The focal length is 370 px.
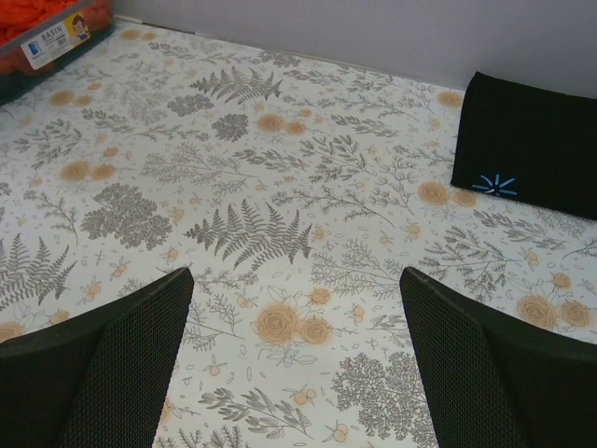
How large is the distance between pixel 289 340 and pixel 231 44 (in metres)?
0.562

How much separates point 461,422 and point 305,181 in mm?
420

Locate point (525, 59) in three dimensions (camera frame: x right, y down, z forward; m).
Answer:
(0.347, -0.258, 0.554)

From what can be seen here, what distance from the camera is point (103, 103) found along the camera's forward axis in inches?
23.45

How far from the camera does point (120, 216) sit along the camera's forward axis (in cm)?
47.0

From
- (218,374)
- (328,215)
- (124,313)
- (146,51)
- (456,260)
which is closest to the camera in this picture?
(124,313)

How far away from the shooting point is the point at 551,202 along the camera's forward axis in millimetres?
457

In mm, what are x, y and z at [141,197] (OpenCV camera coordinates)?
(-210, -41, 486)

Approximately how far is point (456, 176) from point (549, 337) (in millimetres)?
443

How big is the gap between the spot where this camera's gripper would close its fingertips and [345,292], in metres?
0.269

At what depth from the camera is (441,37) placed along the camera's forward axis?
57.3cm

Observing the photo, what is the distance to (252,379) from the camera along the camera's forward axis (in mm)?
360

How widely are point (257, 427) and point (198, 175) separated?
0.322 m

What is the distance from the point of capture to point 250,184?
0.495 metres

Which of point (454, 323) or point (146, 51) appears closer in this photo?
point (454, 323)

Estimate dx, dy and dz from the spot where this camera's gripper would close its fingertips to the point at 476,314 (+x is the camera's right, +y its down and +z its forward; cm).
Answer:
(4.7, 0.3, -5.6)

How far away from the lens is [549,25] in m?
0.511

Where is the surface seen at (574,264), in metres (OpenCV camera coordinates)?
(0.319, 0.042, 0.420)

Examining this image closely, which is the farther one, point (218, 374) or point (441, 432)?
point (218, 374)

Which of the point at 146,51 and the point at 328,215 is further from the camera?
the point at 146,51

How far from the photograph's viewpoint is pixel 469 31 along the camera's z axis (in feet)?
1.810

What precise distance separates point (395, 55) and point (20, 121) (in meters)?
0.621

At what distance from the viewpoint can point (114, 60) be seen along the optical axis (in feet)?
2.171

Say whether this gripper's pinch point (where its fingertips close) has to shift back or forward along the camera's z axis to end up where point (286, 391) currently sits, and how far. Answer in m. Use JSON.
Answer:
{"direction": "forward", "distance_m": 0.204}

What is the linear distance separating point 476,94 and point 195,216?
457 millimetres

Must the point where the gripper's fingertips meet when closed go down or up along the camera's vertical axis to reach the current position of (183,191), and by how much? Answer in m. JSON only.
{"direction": "up", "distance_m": 0.068}

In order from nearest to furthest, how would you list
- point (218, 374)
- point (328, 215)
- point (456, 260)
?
point (218, 374) < point (456, 260) < point (328, 215)
